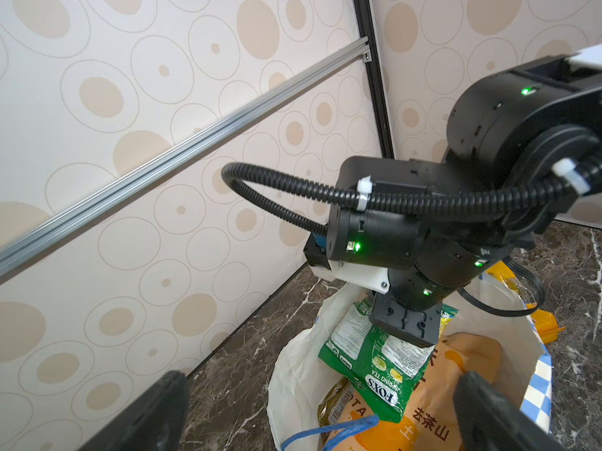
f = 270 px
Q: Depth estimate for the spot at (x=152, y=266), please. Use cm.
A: Somewhere near 61.1 centimeters.
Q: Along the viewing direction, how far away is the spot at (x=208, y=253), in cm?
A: It's about 67.9 centimeters away.
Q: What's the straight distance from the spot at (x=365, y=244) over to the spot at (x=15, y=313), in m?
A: About 0.626 meters apart.
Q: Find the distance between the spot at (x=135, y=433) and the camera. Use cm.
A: I'd estimate 7.0 centimeters.
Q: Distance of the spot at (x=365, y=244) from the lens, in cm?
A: The depth is 17.3 centimeters.
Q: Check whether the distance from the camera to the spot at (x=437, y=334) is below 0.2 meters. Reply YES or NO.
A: NO
